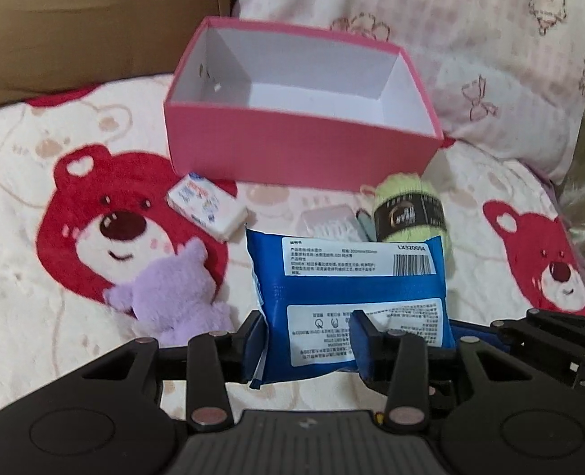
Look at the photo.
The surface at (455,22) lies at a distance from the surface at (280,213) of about 39.1 cm.
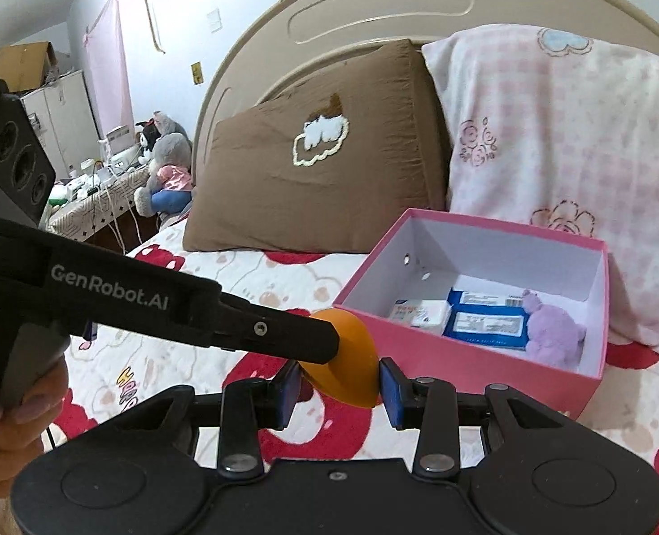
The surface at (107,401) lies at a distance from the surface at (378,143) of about 60.6 cm.
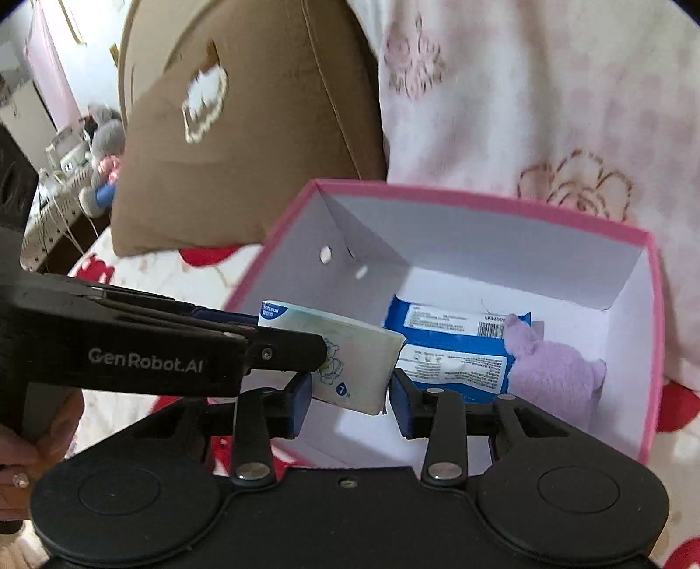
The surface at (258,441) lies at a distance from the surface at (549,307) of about 27.1 cm.
